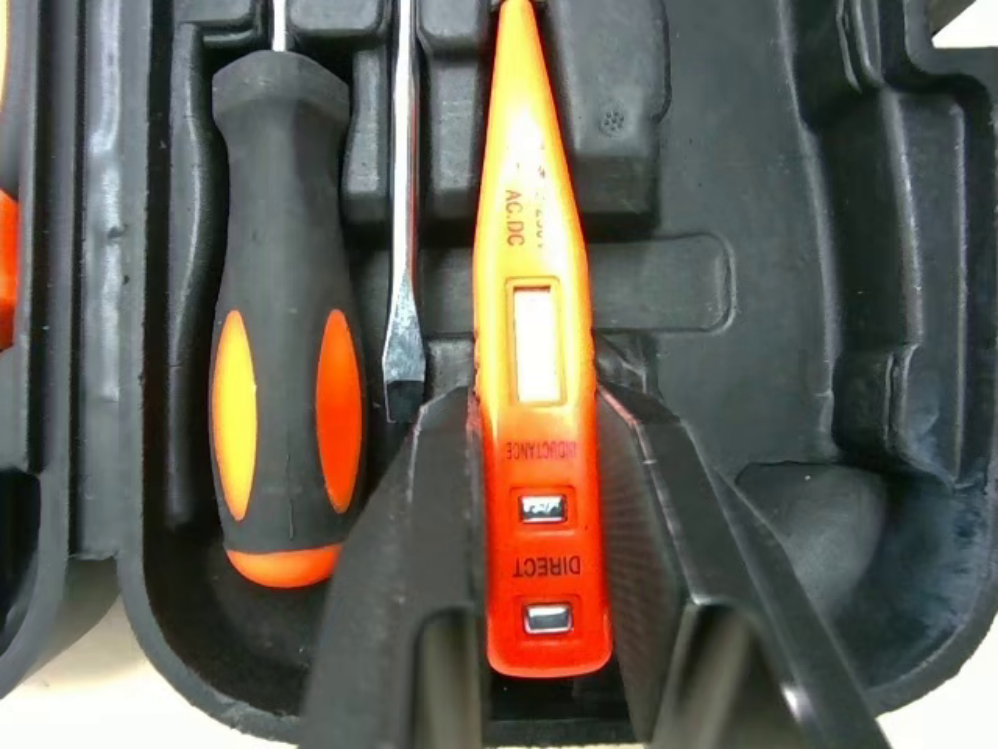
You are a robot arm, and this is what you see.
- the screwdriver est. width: 2.3 centimetres
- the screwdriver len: 8.9 centimetres
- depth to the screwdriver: 9.8 centimetres
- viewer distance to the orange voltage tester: 9.7 centimetres
